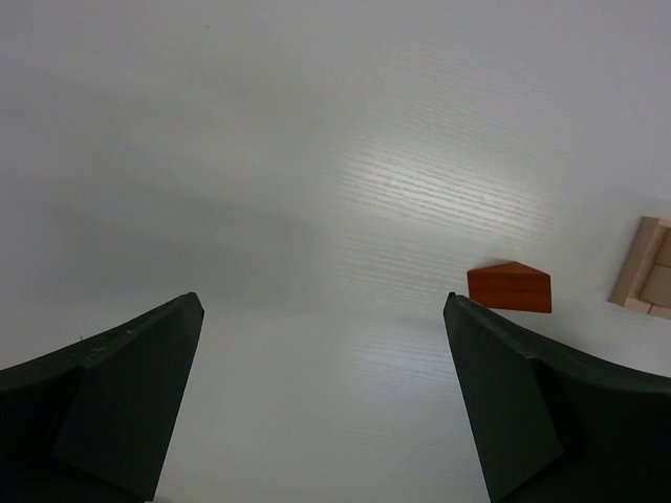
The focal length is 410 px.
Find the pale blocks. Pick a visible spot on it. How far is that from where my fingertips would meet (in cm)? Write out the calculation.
Where the fingertips would meet: pixel (320, 303), depth ≈ 14.9 cm
Pale blocks: pixel (642, 267), depth ≈ 32.3 cm
Ahead = object depth − fingertip depth = 32.3 − 14.9 = 17.4 cm
Right of the fingertips ≈ 24.7 cm
Down from the fingertips ≈ -0.6 cm
Distance = √(ahead² + right² + down²) = √(17.4² + 24.7² + (-0.6)²) = 30.2 cm
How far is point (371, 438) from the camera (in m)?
0.336
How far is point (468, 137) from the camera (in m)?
0.297
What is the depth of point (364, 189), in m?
0.295
